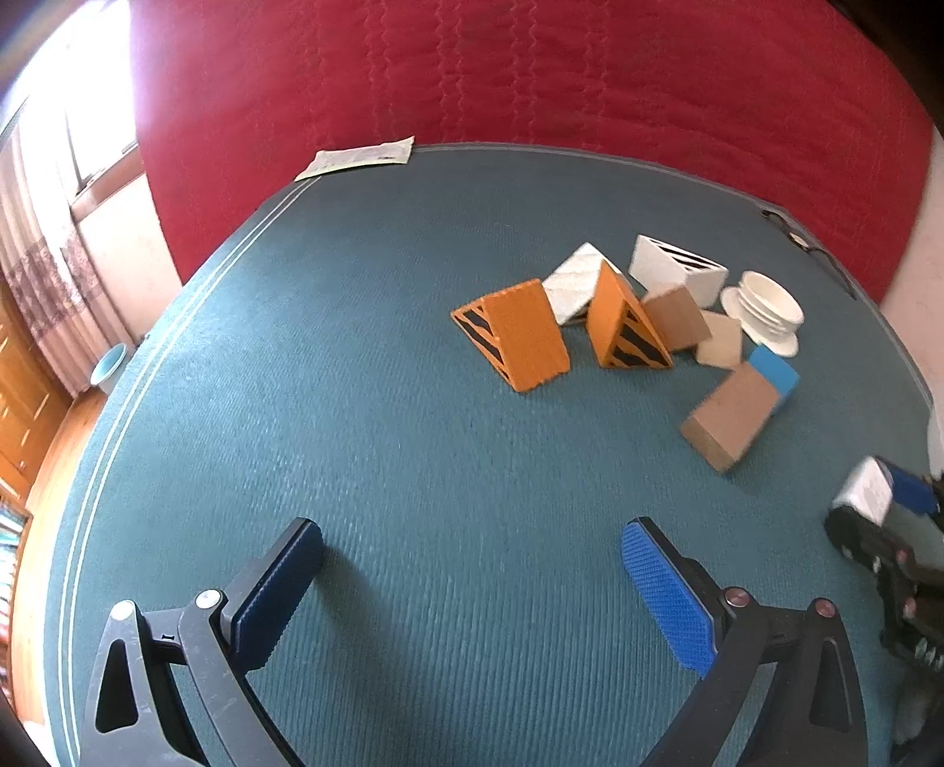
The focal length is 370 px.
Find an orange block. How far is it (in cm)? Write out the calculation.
Pixel: (513, 325)
Edges: (493, 293), (536, 386)
Span in the image = √((536 − 493)² + (386 − 293)²) = 102 px
True span ≈ 4.2 cm
Depth = focal length × true span / span in the image = 370 × 4.2 / 102 = 15.2 cm
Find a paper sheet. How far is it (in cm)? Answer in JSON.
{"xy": [395, 153], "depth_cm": 36.4}
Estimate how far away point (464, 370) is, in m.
0.16
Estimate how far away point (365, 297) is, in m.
0.19
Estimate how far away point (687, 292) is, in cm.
13.6
